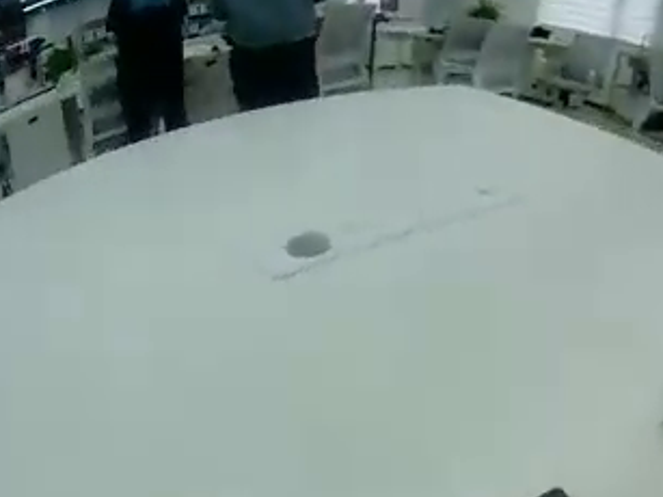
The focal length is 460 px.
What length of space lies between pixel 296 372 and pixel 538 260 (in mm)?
243

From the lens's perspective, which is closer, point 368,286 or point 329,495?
point 329,495

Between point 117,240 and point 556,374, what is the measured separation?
0.437 m

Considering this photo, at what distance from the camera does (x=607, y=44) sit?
3856 mm

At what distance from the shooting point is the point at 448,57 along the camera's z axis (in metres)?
4.212

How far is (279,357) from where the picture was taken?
30.1 centimetres

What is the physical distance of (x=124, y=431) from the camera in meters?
0.252

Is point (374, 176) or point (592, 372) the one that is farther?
point (374, 176)

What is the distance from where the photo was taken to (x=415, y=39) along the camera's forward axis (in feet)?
13.901

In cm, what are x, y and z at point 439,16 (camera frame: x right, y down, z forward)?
(121.9, -321.5, 562.4)

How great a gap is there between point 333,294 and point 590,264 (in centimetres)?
23.9

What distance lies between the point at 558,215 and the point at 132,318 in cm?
44.0

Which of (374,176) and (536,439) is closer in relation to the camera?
(536,439)

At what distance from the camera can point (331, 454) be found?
0.232 metres

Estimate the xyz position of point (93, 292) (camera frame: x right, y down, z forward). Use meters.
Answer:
(-0.221, 0.029, 0.380)

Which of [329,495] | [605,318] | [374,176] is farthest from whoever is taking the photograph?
[374,176]

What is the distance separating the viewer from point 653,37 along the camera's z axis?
11.788 feet

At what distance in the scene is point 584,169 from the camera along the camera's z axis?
2.013ft

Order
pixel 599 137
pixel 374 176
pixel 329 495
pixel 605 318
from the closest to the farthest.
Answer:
pixel 329 495
pixel 605 318
pixel 374 176
pixel 599 137

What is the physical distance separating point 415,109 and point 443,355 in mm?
707

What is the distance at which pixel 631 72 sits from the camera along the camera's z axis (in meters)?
3.547

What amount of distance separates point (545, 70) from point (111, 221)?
4.817 meters

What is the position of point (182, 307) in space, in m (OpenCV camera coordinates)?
(-0.121, 0.042, 0.353)
